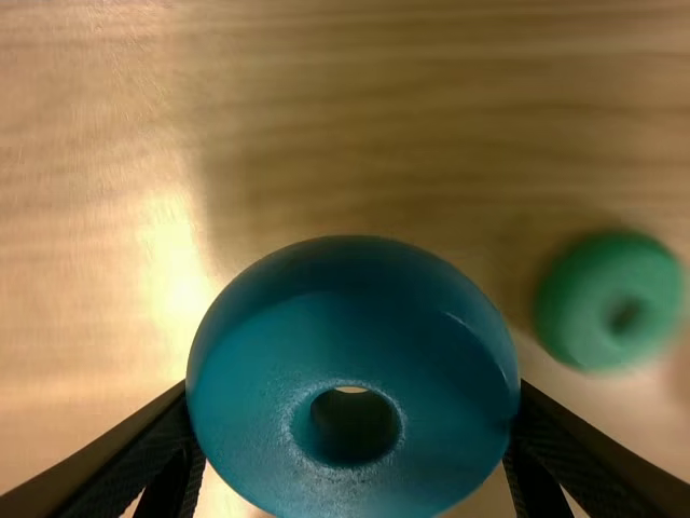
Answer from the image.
Report the depth value at pixel column 661, row 58.
a: 97.7 centimetres b: 51.6 centimetres c: 27.3 centimetres d: 14.4 centimetres
-> d: 14.4 centimetres
What's the distance from my viewpoint to pixel column 482, row 84?
a: 6.9 centimetres b: 13.7 centimetres
-> b: 13.7 centimetres
farther from camera: pixel column 281, row 39 than pixel column 322, row 277?
a: No b: Yes
-> b: Yes
Where along the depth axis is pixel column 27, row 359, counting from the camera?
a: 58.9 centimetres b: 14.5 centimetres c: 29.2 centimetres d: 118.6 centimetres
-> b: 14.5 centimetres
Range to pixel column 414, row 475?
a: 15.5 centimetres b: 7.5 centimetres
-> b: 7.5 centimetres
Estimate the camera's range to pixel column 97, row 33.
a: 11.5 centimetres b: 19.0 centimetres c: 31.4 centimetres d: 7.0 centimetres
-> a: 11.5 centimetres
